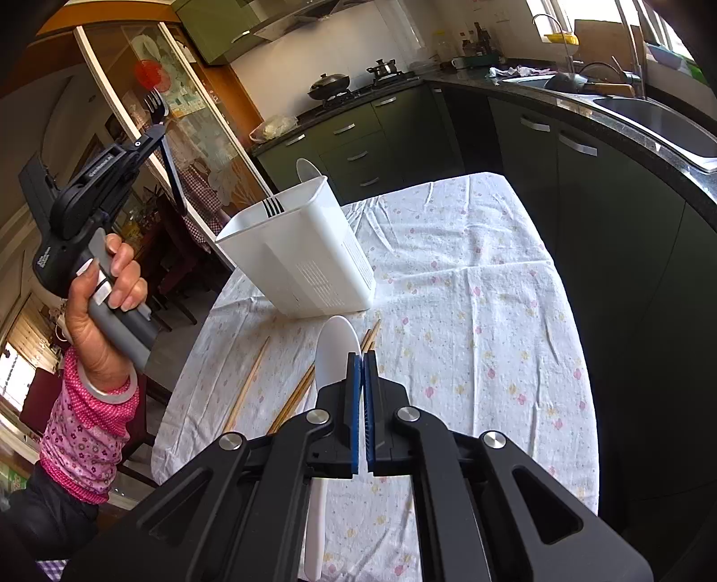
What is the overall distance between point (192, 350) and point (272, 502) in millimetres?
508

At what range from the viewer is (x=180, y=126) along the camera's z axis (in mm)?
1040

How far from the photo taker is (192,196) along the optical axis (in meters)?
1.102

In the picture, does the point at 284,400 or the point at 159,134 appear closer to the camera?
the point at 159,134

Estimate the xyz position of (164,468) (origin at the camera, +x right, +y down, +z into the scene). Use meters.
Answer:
(-0.296, 0.266, 0.285)

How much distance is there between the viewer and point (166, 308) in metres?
2.636

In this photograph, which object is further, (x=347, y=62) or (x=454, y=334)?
(x=347, y=62)

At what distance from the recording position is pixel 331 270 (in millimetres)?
291

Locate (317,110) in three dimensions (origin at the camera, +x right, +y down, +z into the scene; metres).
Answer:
(-0.290, -1.400, 1.732)

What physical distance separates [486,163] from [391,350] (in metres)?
1.203

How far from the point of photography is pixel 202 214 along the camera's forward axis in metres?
1.208

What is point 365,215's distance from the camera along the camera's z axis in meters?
0.498

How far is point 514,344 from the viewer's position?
0.228 meters

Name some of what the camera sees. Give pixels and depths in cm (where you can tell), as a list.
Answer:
- white spoon [307, 170]: 25.8 cm
- fork [155, 105]: 18.3 cm
- white utensil caddy [305, 264]: 29.0 cm
- sink [650, 117]
- glass sliding door [193, 134]
- flowered tablecloth [471, 314]: 27.3 cm

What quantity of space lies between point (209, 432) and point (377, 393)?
33.8cm

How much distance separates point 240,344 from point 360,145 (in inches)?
66.84

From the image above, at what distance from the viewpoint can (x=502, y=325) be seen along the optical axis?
248 mm

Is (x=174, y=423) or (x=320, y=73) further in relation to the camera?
(x=320, y=73)
